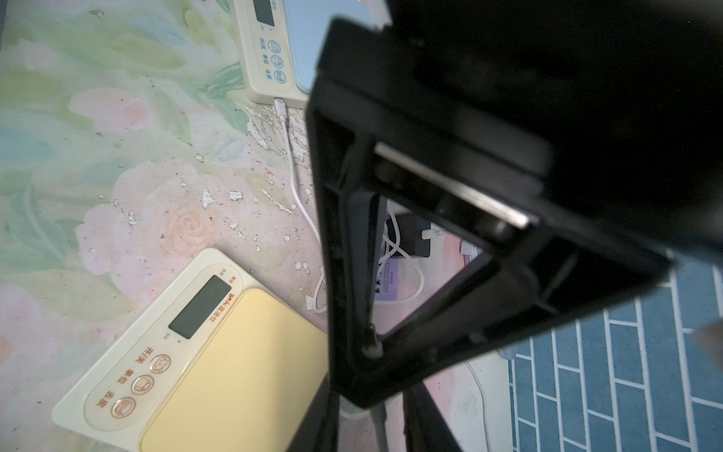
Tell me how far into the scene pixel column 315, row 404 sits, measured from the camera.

The image puts pixel column 315, row 404 at a depth of 7.6 centimeters.

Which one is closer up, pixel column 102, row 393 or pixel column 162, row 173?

Between pixel column 162, row 173 and pixel column 102, row 393, the nearer to the camera turns out to be pixel column 102, row 393.

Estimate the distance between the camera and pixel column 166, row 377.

Measured from the camera, pixel column 166, row 377 is 19.7 centimeters away.

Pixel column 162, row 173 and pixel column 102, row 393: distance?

As the crow flies, pixel column 162, row 173 to pixel column 102, row 393 is 16.0 centimeters.

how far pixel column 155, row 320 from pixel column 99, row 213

From pixel column 155, row 320 to pixel column 99, row 213 it is 8.8 centimeters.

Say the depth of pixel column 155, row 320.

Looking through the camera, pixel column 155, row 320 is about 19.6 centimeters away.

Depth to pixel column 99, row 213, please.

The camera is separated from pixel column 99, row 213 by 19.4 centimeters.

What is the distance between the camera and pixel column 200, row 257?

The camera sees pixel column 200, row 257 at a depth of 21.8 centimeters.

